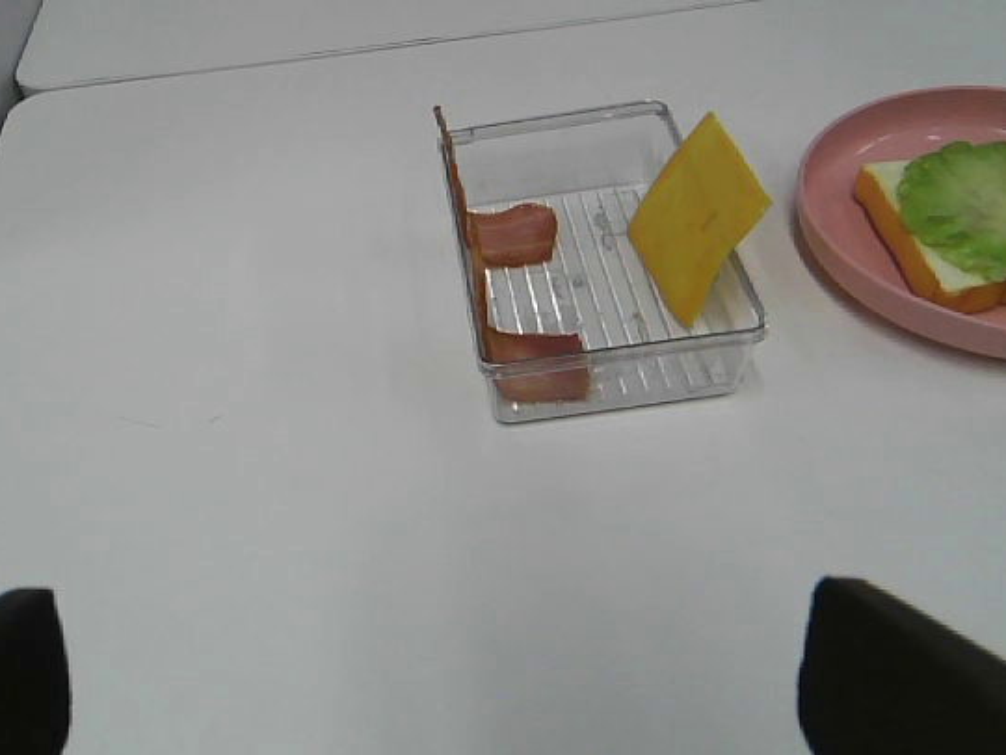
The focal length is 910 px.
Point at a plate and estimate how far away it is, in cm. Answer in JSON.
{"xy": [828, 207], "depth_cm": 52.6}
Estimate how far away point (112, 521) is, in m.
0.439
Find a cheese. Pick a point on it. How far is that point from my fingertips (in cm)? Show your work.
Where the fingertips would meet: pixel (433, 646), depth ~ 12.1 cm
Cheese: pixel (698, 212), depth ~ 47.2 cm
Ahead = object depth - fingertip depth = 47.2 - 12.1 = 35.1 cm
Right of the fingertips ~ 13.6 cm
Down from the fingertips ~ -13.0 cm
Total distance = sqrt(ahead**2 + right**2 + down**2) = sqrt(35.1**2 + 13.6**2 + (-13.0)**2) = 39.8 cm
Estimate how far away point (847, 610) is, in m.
0.110
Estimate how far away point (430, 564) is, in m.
0.408
